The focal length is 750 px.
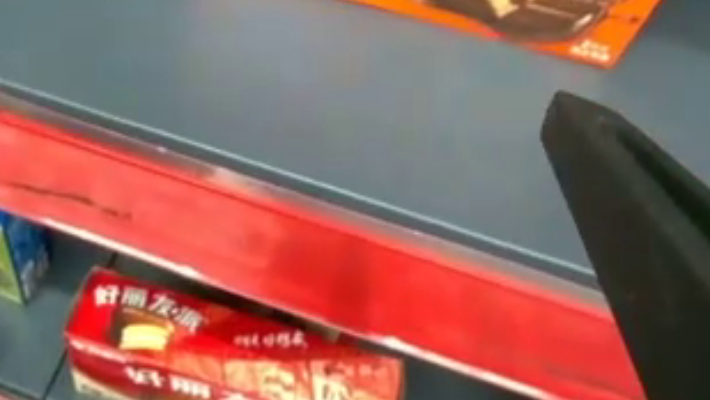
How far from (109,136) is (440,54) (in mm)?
136

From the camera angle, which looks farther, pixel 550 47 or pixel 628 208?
pixel 550 47

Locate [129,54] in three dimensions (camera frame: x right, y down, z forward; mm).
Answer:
(-87, -57, 279)

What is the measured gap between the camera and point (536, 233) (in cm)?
27.1

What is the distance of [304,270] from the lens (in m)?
0.269

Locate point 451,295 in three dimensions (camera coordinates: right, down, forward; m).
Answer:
(0.031, 0.031, 0.267)

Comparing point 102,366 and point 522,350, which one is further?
point 102,366

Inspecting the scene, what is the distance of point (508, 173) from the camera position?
0.283m

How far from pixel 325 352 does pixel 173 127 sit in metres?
0.325

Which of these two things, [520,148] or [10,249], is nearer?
[520,148]

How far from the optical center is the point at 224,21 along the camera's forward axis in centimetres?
29.8

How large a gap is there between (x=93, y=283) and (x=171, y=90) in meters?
0.315

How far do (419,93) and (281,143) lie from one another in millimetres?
60

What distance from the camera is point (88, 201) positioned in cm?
27.0

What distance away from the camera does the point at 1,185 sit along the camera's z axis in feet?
0.890

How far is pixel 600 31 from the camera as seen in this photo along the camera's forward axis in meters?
0.306

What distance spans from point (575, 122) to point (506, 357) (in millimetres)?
172

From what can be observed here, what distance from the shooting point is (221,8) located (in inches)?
11.87

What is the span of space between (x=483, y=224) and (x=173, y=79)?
0.123 metres

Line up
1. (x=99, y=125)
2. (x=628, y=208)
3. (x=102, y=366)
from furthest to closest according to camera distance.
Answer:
(x=102, y=366)
(x=99, y=125)
(x=628, y=208)

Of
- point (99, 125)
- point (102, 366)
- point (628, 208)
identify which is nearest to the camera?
point (628, 208)

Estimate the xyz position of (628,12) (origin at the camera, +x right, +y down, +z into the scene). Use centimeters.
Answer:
(9.9, -7.0, 29.6)

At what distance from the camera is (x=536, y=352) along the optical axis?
27.5 cm
